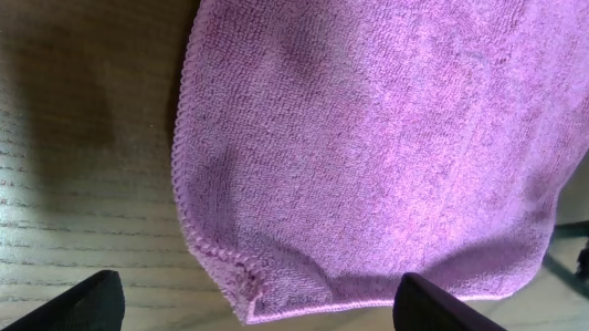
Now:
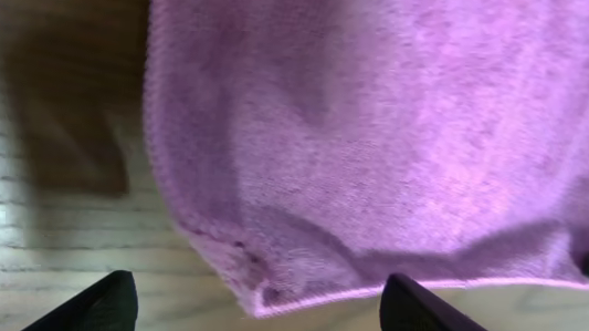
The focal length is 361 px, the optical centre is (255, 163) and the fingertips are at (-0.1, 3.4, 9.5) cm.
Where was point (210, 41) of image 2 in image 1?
[221, 102]
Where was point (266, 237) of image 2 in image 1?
[258, 258]
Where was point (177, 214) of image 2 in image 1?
[193, 239]
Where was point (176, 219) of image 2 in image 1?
[192, 243]
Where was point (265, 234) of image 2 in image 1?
[257, 255]
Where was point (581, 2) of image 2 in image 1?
[517, 70]
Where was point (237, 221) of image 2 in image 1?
[234, 244]
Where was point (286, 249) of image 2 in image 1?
[274, 269]
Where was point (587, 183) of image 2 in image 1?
[530, 215]
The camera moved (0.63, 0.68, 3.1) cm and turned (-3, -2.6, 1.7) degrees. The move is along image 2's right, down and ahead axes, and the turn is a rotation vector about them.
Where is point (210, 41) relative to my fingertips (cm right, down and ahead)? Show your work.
Same point in image 1: (221, 102)
Lens distortion: small
Corrected for the turn = (221, 102) rotated by (3, 2.6, -1.7) degrees = (235, 83)
Disparity in y = 83 − 41 = 42 px
Pixels from centre = 83 − 163 = -80 px
Depth = (focal length × move down − pixels from centre × move ahead) ÷ disparity = (361 × 0.68 − (-80) × 3.1) ÷ 42 = (245.48 − (-248)) ÷ 42 = 493.48 ÷ 42 = 11.7 cm
Right of the camera = (x − centre x) × depth ÷ focal length = (210 − 255) × 11.7 ÷ 361 = -1.5 cm
Down from the camera = (y − centre y) × depth ÷ focal length = (41 − 163) × 11.7 ÷ 361 = -4.0 cm
From the fingertips = (right, down, depth) − fingertips = (-1.5, -4.0, 11.7) − (-0.1, 3.4, 9.5) = (-1.4, -7.4, 2.2) cm
Between the fingers? no
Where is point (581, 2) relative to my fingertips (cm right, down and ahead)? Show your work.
Same point in image 1: (517, 70)
Lens distortion: small
Corrected for the turn = (517, 70) rotated by (3, 2.6, -1.7) degrees = (544, 37)
Disparity in x = 544 − 581 = -37 px
Pixels from centre = 544 − 255 = 289 px
Depth = (focal length × move right − pixels from centre × move ahead) ÷ disparity = (361 × 0.63 − 289 × 3.1) ÷ (-37) = (227.43 − 895.9) ÷ (-37) = -668.47 ÷ (-37) = 18.1 cm
Right of the camera ≈ 16.6 cm
Down from the camera ≈ -8.1 cm
From the fingertips = (right, down, depth) − fingertips = (16.6, -8.1, 18.1) − (-0.1, 3.4, 9.5) = (16.7, -11.5, 8.6) cm
Between the fingers? no
